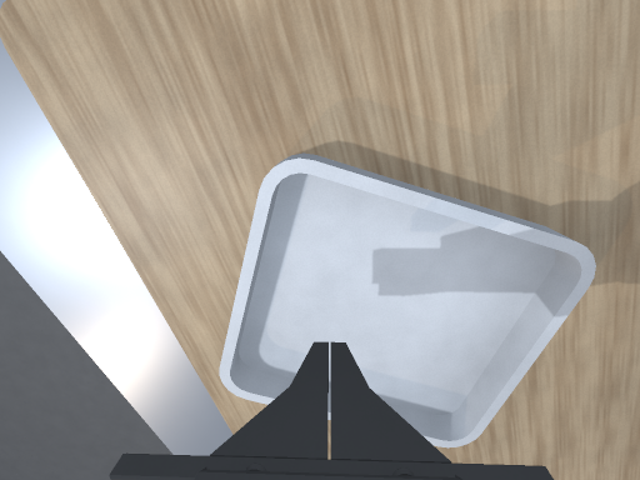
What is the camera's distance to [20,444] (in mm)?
1238

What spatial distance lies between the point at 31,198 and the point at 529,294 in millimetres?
258

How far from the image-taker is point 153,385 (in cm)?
19.6

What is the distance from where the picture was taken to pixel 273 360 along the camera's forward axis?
178mm

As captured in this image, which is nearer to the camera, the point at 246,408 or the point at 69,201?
the point at 69,201

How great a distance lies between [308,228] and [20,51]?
141mm

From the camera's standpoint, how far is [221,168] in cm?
14.0

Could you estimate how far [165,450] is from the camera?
1218 millimetres

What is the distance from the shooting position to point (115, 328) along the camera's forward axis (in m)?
0.180

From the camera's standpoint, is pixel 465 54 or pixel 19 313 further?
pixel 19 313

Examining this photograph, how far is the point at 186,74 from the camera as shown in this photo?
12.6 centimetres

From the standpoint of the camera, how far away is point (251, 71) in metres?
0.125

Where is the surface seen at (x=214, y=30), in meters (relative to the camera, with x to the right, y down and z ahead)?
(-0.042, -0.084, 0.120)

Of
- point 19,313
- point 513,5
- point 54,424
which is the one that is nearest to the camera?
point 513,5

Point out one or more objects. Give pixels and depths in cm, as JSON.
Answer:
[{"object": "tray", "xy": [398, 294], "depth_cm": 15.8}]

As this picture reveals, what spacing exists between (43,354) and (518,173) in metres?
1.464

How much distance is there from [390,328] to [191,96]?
5.90 inches

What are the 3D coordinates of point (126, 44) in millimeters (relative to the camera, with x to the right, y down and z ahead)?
(-79, -80, 123)
